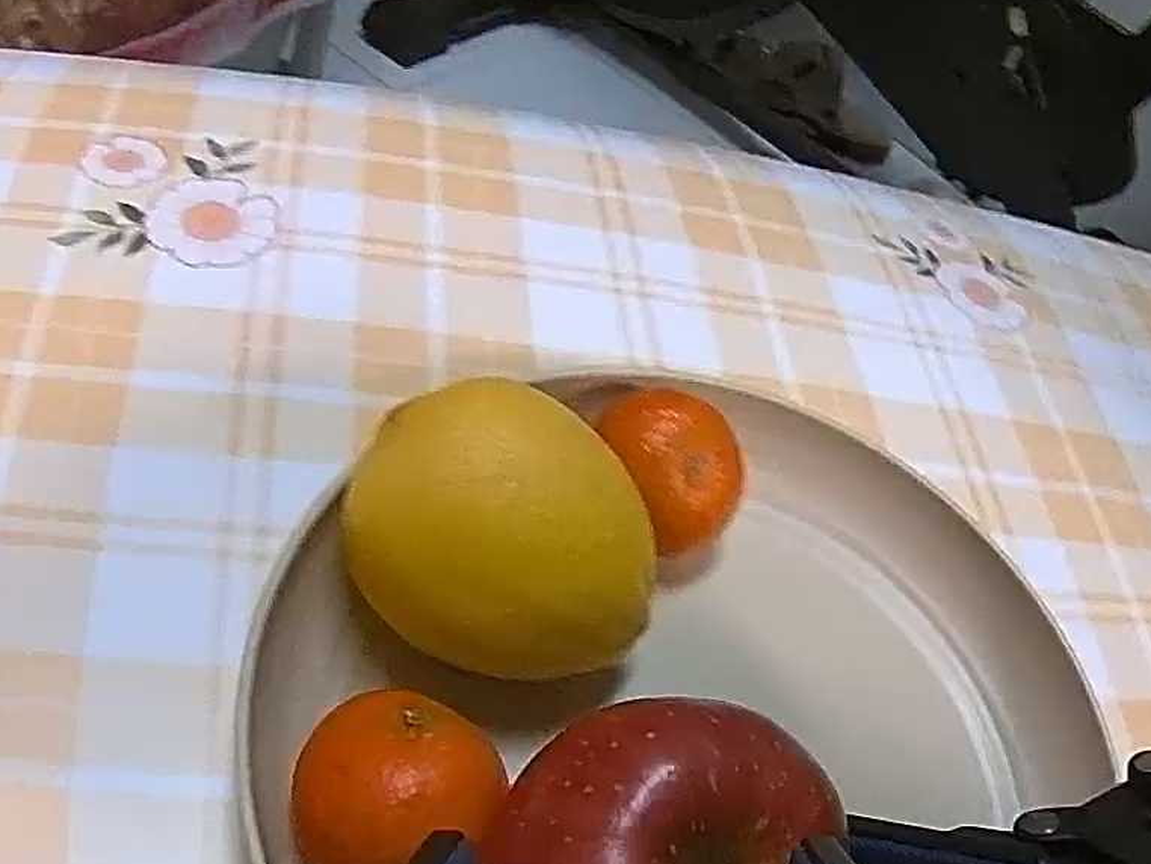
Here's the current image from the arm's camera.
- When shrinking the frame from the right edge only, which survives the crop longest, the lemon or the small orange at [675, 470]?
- The lemon.
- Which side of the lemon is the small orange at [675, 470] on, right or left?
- Right.
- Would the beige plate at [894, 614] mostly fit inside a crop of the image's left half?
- No.
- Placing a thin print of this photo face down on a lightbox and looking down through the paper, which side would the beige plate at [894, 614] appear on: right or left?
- Left.
